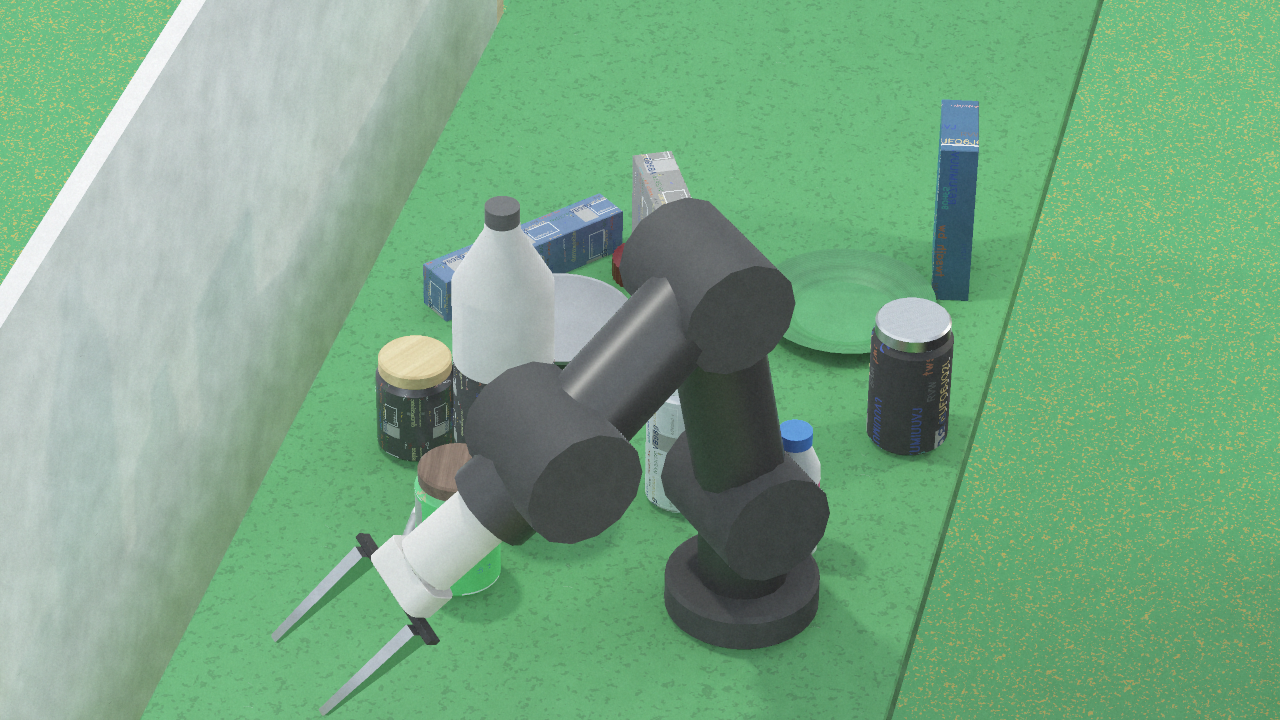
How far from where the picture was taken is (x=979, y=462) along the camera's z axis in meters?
5.01

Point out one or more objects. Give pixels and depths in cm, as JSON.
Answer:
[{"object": "plate", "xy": [845, 296], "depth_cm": 395.9}]

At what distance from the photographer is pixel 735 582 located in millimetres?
3537

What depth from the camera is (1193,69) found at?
5.73m

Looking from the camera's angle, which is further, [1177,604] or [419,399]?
[1177,604]

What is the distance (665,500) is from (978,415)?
334mm

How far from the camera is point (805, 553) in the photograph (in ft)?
11.56

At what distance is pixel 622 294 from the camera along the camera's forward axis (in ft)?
12.86

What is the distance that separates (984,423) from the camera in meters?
5.08

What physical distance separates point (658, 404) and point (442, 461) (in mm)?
305

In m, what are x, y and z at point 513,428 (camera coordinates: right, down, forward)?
(-0.098, 0.053, 3.262)

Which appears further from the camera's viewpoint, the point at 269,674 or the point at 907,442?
the point at 907,442

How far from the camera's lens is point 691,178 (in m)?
4.12

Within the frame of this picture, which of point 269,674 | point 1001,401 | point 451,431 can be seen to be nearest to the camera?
point 269,674

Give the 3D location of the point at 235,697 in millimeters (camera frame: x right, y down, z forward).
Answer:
(-336, 281, 3492)

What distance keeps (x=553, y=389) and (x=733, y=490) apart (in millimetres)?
253

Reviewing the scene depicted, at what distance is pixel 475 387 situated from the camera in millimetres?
3595

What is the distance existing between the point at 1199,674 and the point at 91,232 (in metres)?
1.71
